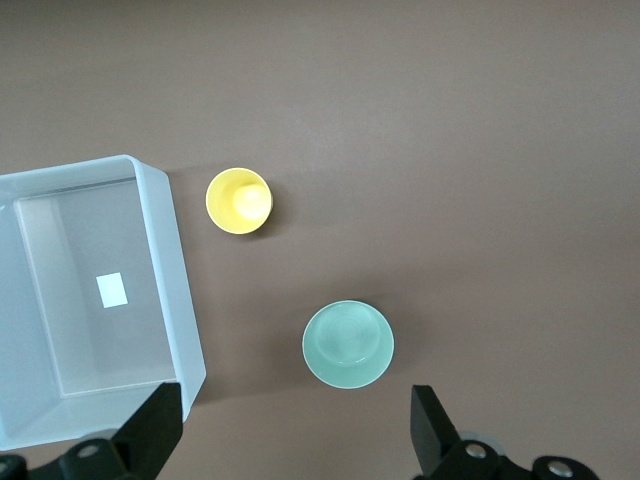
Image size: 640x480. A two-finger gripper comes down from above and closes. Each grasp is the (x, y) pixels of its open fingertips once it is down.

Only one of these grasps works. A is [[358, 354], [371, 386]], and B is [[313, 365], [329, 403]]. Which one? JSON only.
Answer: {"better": "A", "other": "finger_hits_object"}

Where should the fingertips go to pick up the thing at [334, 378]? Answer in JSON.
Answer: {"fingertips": [[345, 354], [360, 393]]}

